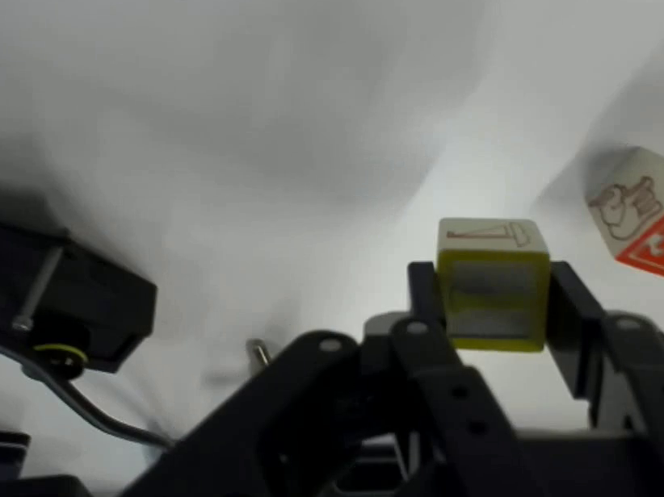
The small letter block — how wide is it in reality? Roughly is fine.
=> 3 cm
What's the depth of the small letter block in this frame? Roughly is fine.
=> 16 cm
